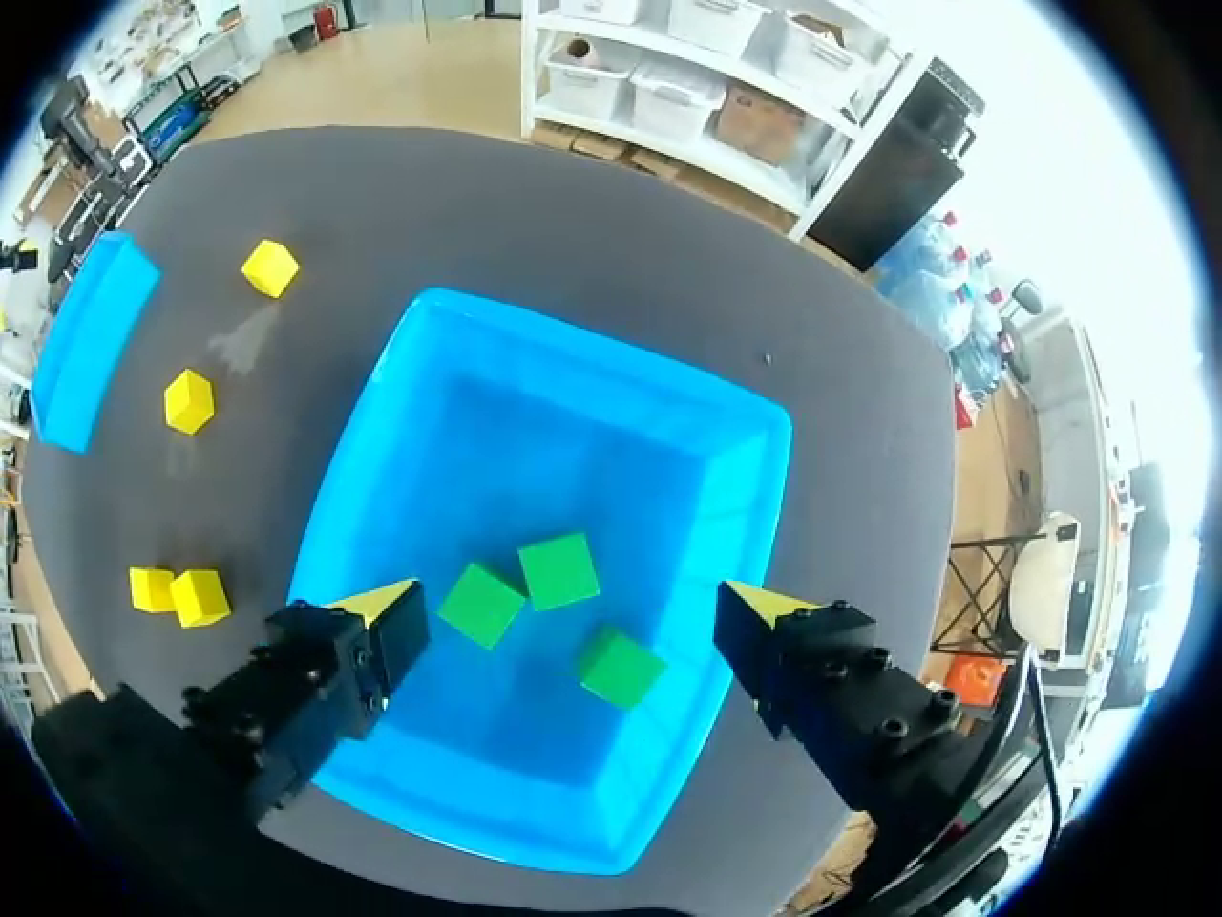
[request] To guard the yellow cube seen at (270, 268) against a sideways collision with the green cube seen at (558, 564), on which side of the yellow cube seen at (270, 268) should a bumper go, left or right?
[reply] right
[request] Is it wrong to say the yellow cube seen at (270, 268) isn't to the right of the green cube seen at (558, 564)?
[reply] no
